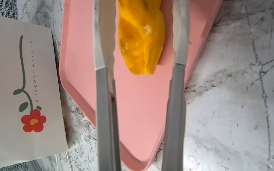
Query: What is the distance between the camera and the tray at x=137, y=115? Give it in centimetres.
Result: 20.7 centimetres
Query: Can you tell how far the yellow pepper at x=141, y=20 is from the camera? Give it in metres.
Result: 0.147 metres
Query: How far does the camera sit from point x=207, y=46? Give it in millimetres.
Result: 141 millimetres
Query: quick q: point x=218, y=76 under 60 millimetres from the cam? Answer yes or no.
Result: no
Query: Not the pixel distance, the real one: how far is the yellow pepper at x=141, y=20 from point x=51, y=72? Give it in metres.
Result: 0.300 metres
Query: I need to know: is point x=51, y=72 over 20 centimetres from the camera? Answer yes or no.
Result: yes
